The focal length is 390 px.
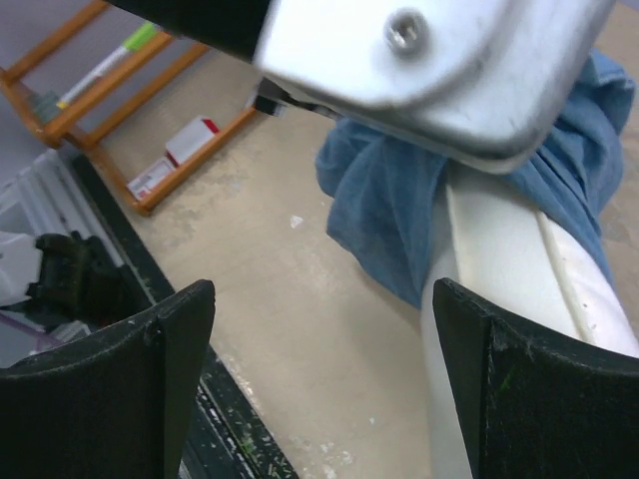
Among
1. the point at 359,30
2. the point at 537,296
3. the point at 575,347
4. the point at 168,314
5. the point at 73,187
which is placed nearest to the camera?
the point at 359,30

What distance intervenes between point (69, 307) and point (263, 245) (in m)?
0.225

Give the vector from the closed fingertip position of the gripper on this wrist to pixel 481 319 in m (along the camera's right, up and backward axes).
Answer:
(0.042, -0.004, 0.048)

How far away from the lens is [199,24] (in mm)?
116

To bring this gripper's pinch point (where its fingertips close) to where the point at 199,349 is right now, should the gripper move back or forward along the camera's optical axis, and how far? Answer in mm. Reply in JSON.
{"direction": "back", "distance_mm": 20}

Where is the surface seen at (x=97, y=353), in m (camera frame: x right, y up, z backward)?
(-0.046, -0.022, -0.078)

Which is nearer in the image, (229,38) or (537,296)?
(229,38)

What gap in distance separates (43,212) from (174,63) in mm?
310

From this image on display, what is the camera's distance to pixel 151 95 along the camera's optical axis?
61.8 cm

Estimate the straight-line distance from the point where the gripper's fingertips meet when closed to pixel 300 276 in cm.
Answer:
33.9

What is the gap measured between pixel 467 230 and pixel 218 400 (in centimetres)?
40.0

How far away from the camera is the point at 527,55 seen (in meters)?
0.052

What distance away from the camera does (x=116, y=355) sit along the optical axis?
8.0cm

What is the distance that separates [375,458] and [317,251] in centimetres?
23.9

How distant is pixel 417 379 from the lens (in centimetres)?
42.1

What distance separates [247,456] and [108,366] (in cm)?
41.6

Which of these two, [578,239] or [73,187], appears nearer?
[578,239]

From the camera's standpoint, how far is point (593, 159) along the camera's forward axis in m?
0.177

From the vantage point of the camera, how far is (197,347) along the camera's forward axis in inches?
5.05

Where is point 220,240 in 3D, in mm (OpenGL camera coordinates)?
(-142, 5, -526)

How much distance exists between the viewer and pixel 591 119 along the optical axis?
0.562 feet

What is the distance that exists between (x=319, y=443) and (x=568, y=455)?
0.397 m

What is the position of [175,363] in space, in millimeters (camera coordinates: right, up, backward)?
(-42, -33, -110)

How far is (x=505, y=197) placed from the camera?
0.159 m

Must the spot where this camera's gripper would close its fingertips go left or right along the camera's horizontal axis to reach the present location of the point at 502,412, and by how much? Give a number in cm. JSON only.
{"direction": "right", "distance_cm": 4.2}

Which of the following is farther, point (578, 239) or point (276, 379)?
point (276, 379)

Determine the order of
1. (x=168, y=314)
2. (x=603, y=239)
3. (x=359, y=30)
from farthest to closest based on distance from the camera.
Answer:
(x=603, y=239) > (x=168, y=314) > (x=359, y=30)
